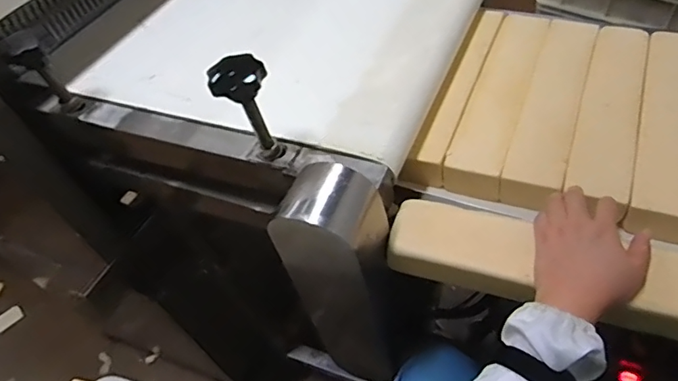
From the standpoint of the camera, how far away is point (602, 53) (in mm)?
703

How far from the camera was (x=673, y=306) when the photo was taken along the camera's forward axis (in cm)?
46.5

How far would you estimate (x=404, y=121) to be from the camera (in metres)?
0.647

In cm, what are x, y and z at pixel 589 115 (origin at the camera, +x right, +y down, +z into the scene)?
(33.6, -10.1, 64.1)

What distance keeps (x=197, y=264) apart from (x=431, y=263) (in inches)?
23.06

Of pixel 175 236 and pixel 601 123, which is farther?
pixel 175 236

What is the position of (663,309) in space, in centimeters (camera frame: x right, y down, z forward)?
(32.0, 11.8, 46.6)

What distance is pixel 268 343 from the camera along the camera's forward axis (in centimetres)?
122.7

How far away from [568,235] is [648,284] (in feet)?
0.305

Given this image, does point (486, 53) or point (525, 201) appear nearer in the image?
point (525, 201)

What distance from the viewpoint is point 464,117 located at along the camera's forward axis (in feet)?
2.276

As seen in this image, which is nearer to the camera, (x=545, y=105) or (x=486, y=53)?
(x=545, y=105)

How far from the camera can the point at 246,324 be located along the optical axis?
3.784 feet

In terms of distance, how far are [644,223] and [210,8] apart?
2.470 feet

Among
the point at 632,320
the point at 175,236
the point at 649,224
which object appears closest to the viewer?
the point at 632,320

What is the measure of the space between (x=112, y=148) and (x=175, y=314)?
1.398 ft

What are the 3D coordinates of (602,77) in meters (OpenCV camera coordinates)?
(0.372, -0.160, 0.670)

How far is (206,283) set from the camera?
1.049m

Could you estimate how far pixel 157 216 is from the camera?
93.6 centimetres

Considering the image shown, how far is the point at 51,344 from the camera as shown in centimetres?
163.4

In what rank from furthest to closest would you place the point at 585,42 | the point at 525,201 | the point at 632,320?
the point at 585,42, the point at 525,201, the point at 632,320

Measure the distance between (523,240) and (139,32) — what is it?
0.686 meters

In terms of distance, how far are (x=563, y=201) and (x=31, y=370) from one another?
5.309ft
